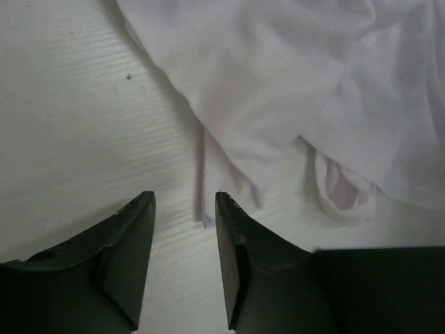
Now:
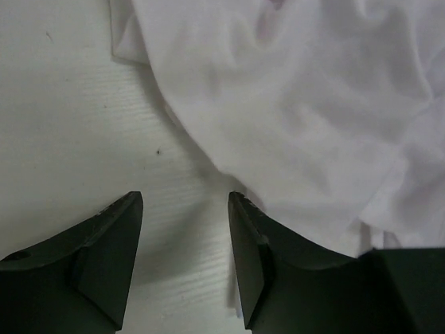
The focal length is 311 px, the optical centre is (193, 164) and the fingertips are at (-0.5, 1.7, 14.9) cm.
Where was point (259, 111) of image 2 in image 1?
[218, 30]
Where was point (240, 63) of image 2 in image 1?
out of view
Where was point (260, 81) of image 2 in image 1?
out of view
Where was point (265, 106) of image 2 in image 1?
[223, 24]
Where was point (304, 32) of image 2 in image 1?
out of view
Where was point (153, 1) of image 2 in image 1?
out of view
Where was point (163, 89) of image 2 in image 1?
[123, 7]
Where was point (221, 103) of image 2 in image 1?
[180, 21]
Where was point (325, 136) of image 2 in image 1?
[278, 53]
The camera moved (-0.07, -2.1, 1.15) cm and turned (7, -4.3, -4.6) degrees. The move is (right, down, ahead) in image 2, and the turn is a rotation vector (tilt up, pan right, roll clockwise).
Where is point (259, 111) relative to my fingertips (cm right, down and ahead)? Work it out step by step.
Match in image 1: (218, 30)
Lens distortion: small
Without the rotation = (218, 30) rotated by (-7, 4.3, 4.6) degrees = (249, 75)
Parallax in y = 75 - 111 = -36 px
Pixels from centre = 75 - 164 = -89 px
Depth = (focal length × move down - pixels from centre × move ahead) / parallax = (311 × (-2.1) - (-89) × 1.15) / (-36) = (-653.1 - (-102.35)) / (-36) = -550.75 / (-36) = 15.3 cm
Right of the camera = (x - centre x) × depth / focal length = (259 - 193) × 15.3 / 311 = 3.2 cm
Down from the camera = (y - centre y) × depth / focal length = (111 - 164) × 15.3 / 311 = -2.6 cm
From the fingertips = (right, down, depth) - fingertips = (3.2, -2.6, 15.3) - (-0.5, 1.7, 14.9) = (3.7, -4.3, 0.4) cm
Is that point where the fingertips would close? no
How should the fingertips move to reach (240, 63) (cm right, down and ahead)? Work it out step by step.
Match in image 1: out of view, so can't triangulate
Estimated depth ≈ 15.1 cm
Right of the camera = (x - centre x) × depth / focal length = (240 - 193) × 15.1 / 311 = 2.3 cm
Down from the camera = (y - centre y) × depth / focal length = (63 - 164) × 15.1 / 311 = -4.9 cm
From the fingertips = (right, down, depth) - fingertips = (2.3, -4.9, 15.1) - (-0.5, 1.7, 14.9) = (2.8, -6.6, 0.2) cm
Is that point where the fingertips would close? no
